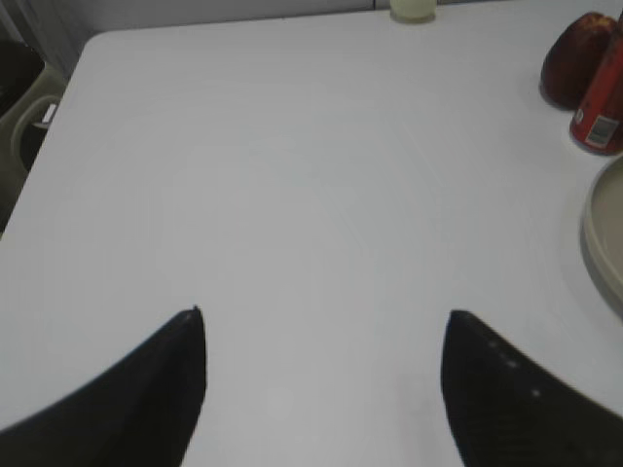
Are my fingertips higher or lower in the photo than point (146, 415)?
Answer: higher
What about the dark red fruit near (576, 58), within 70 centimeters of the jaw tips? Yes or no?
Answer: yes
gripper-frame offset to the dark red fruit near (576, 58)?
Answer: right by 23.9 centimeters, up by 5.6 centimeters and forward by 37.1 centimeters
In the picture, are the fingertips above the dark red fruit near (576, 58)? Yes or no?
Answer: no
